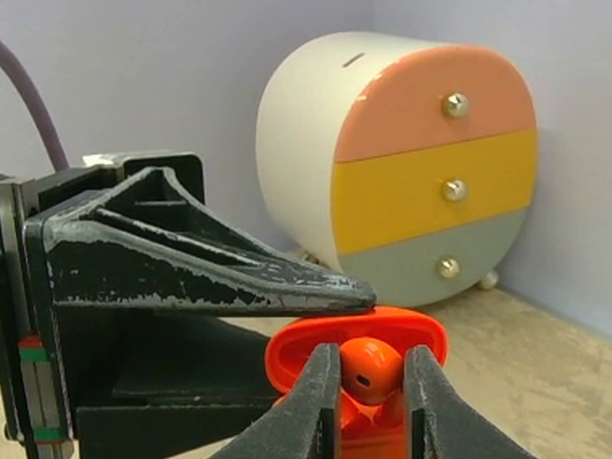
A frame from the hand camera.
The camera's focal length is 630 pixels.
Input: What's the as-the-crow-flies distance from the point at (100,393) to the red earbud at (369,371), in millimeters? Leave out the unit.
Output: 78
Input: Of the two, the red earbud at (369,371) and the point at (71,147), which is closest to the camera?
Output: red earbud at (369,371)
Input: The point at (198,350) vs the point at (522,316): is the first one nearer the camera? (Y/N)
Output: Y
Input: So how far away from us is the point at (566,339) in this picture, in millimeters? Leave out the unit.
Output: 571
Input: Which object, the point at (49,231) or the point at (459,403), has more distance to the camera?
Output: point at (49,231)
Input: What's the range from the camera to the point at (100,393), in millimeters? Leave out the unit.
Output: 172
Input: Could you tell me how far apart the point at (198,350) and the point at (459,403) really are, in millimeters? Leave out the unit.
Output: 102
